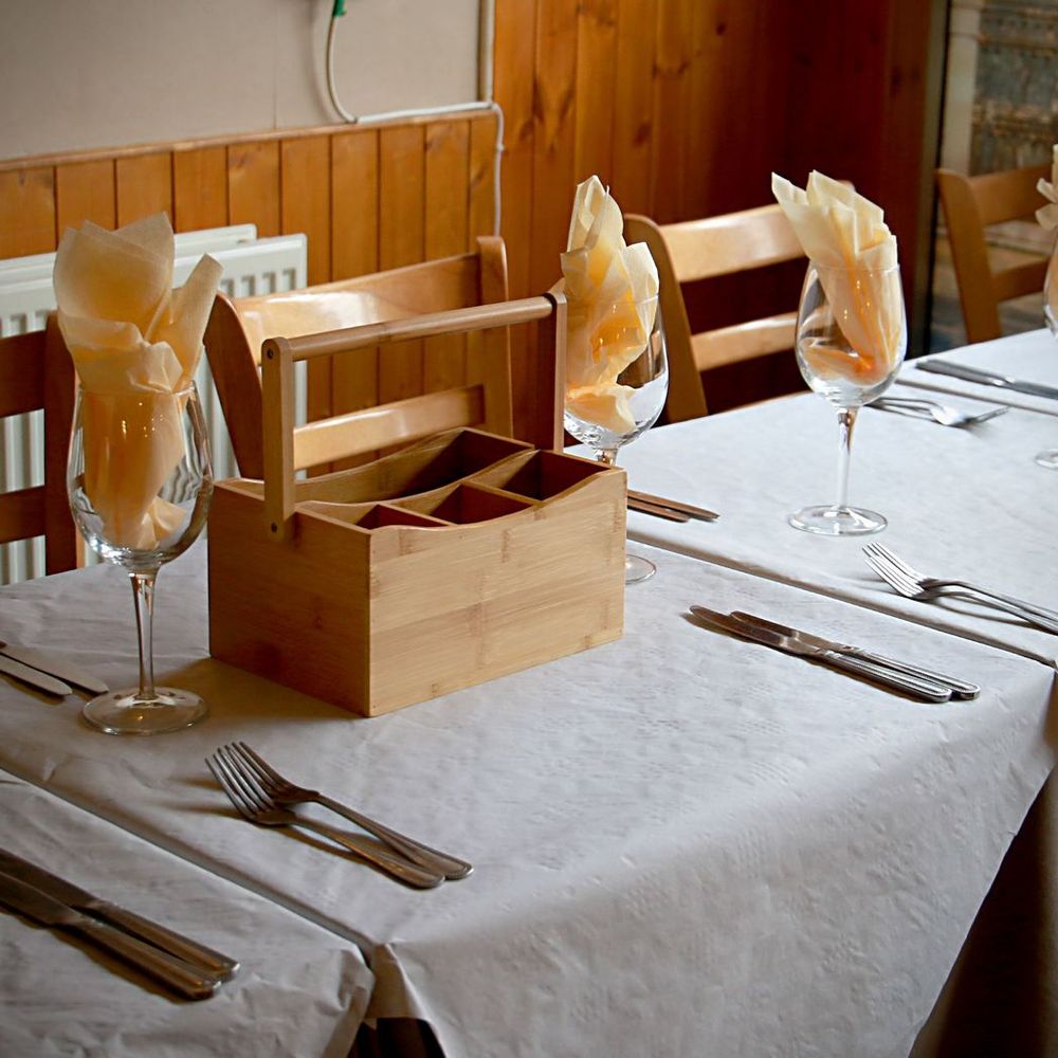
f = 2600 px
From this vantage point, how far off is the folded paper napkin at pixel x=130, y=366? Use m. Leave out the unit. 1.50
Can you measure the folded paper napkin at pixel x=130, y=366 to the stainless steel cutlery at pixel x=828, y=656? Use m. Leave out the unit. 0.49
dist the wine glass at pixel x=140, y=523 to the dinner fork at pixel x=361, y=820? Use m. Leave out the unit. 0.23
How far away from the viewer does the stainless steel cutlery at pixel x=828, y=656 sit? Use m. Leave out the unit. 1.68
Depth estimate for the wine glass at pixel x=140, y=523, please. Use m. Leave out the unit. 1.52
